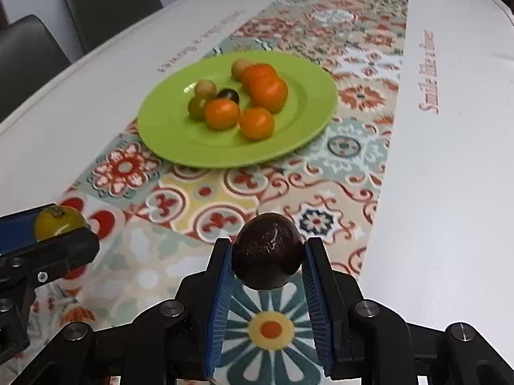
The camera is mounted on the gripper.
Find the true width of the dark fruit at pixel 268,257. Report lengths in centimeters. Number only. 2.9
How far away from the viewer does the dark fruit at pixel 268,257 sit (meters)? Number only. 0.109
